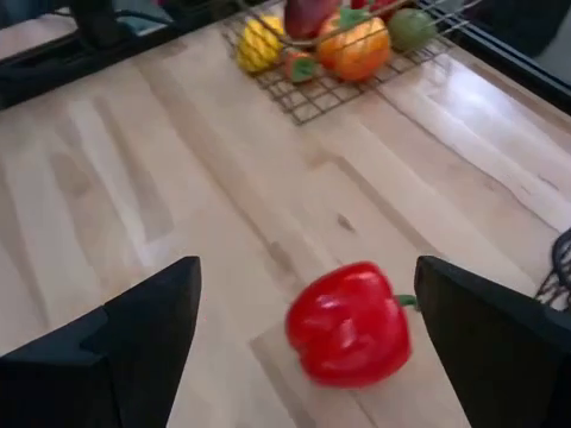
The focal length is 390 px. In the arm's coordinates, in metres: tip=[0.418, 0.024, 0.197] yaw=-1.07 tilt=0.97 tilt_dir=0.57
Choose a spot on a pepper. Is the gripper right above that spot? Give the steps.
Pepper: at (351, 322)
Going straight down, the gripper lands at: (325, 384)
Offset right in the picture ≈ 0.018 m
Offset up in the picture ≈ 0.031 m
Picture right, in the arm's axes = (cos(yaw), sin(yaw)) = (cos(-1.07), sin(-1.07)) = (0.480, -0.877)
Picture up, in the arm's axes = (-sin(yaw), cos(yaw)) = (0.877, 0.480)
Move = offset right × picture right + offset up × picture up = 0.018 × (0.480, -0.877) + 0.031 × (0.877, 0.480) = (0.036, -0.001) m
Target = tip + move = (0.418, 0.024) + (0.036, -0.001) = (0.454, 0.023) m
Length of the move = √(0.036² + (-0.001)²) = 0.036 m
Lined up (within 0.02 m)? 0.036 ≥ 0.02, so no
